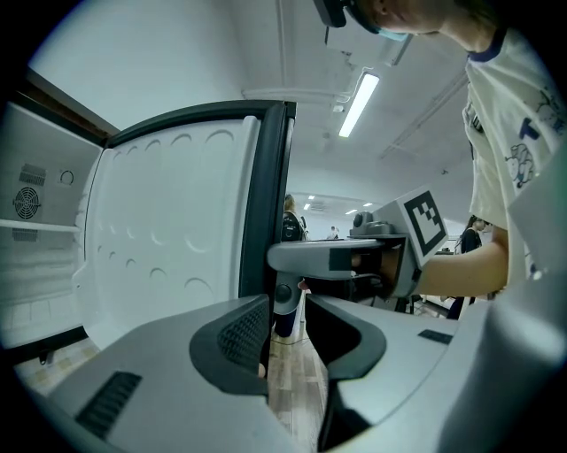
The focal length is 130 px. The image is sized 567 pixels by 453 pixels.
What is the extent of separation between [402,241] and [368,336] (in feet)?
0.289

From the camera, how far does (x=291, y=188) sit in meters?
2.854

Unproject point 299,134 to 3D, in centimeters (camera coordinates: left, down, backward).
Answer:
(-28.2, -185.2, -227.0)

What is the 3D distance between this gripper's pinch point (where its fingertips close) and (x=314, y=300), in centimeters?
1.9

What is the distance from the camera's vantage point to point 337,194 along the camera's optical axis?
109.31 inches

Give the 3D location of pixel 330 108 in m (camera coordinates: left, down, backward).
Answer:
(-0.598, -1.625, -1.383)

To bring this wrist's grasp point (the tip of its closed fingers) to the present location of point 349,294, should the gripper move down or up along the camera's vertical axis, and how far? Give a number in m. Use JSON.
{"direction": "down", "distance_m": 0.025}

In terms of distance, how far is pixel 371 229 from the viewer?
13.4 centimetres

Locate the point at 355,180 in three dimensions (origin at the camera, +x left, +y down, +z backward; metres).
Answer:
(-1.573, -1.106, -2.702)

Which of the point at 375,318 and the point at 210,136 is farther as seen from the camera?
the point at 210,136

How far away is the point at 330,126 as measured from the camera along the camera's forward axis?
1963 millimetres

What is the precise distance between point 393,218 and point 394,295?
2.87 inches

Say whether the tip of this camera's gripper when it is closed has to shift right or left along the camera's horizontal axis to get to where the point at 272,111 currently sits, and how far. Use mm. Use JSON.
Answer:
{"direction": "left", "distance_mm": 23}

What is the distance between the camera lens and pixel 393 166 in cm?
253.4

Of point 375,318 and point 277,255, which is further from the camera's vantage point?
point 277,255

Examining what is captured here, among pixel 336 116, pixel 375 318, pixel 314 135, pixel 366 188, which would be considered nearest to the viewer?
pixel 375 318

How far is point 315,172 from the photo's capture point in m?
2.762

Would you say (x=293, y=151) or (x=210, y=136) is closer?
(x=210, y=136)

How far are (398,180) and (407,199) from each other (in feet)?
12.455

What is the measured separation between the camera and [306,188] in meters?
2.821

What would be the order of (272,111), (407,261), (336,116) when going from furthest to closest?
(336,116)
(272,111)
(407,261)

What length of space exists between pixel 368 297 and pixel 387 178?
364.5 centimetres

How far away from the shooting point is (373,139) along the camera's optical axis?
207.5 cm

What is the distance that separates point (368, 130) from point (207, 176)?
2987 mm

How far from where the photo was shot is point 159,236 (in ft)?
0.437

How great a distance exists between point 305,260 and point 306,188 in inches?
114.00

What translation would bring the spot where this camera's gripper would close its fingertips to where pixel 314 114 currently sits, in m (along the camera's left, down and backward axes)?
(-0.454, -1.905, -1.633)
